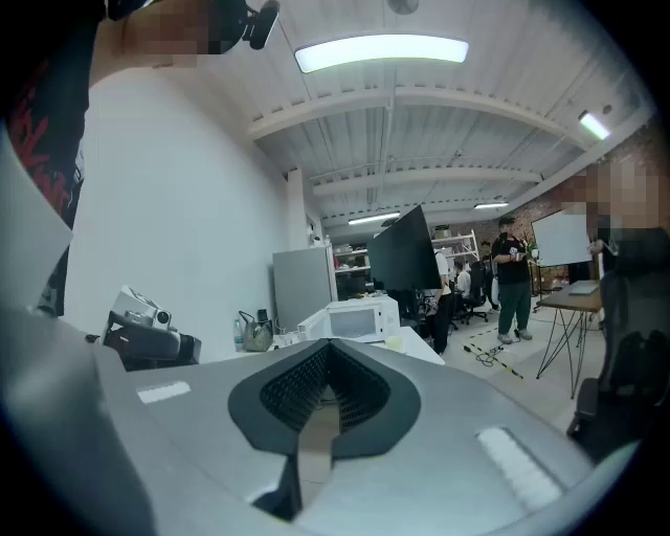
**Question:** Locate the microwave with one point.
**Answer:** (356, 318)

